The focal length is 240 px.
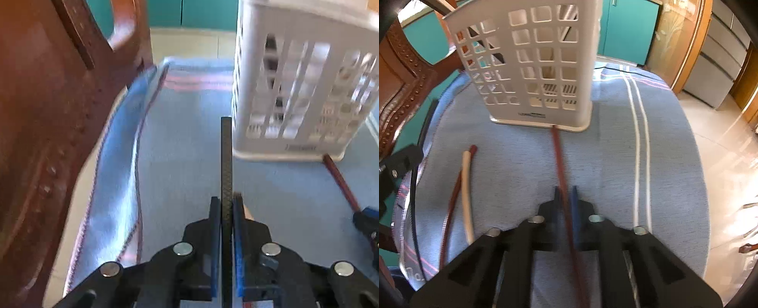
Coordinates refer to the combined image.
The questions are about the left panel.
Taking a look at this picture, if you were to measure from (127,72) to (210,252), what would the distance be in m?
0.173

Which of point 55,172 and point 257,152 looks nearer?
point 55,172

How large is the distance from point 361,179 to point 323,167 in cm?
5.0

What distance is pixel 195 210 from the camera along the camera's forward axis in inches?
7.63

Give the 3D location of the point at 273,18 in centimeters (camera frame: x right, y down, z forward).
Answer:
(5.8, -9.9, 14.2)

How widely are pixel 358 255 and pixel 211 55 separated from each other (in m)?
1.246

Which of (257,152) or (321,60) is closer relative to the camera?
(321,60)

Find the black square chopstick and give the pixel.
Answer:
(225,160)

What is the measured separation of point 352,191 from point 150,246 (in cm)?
20.3

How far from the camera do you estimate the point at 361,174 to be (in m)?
0.211

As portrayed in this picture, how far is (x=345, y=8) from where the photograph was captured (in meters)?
0.173

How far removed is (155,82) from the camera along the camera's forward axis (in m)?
0.279

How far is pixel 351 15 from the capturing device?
0.174 metres

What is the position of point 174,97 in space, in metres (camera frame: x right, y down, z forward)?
(-0.019, -0.066, 0.271)

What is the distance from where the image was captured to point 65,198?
0.121 metres

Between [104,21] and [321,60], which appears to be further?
[104,21]

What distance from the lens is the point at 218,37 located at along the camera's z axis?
1381 mm

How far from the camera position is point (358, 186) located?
0.660 feet
